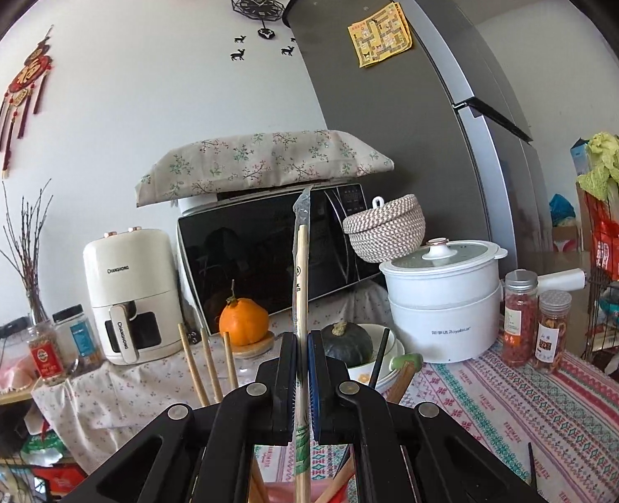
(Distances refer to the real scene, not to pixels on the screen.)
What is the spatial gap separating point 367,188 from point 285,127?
391 millimetres

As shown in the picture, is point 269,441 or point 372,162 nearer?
point 269,441

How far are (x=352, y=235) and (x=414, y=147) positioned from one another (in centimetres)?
36.9

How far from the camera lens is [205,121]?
2.521 ft

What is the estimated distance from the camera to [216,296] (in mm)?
469

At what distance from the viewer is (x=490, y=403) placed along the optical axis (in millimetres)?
237

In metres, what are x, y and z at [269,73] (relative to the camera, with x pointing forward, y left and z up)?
(0.891, 0.161, 0.765)

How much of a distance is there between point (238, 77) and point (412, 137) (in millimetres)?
715

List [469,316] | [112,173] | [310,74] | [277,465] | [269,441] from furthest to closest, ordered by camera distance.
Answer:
[310,74], [112,173], [469,316], [277,465], [269,441]

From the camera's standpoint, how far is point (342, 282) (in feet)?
1.987

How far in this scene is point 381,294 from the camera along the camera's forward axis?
2.268 ft

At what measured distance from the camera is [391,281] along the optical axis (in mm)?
418

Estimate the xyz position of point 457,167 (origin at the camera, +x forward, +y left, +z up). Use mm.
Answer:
(547, -375, 222)

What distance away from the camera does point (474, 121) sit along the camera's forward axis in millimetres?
461

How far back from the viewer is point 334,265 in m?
0.599

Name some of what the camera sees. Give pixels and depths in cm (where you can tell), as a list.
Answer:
- black chopstick (532,463)
- white cooker (443,297): 34.0 cm

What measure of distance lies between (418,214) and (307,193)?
15.09 inches

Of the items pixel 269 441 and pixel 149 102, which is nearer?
pixel 269 441
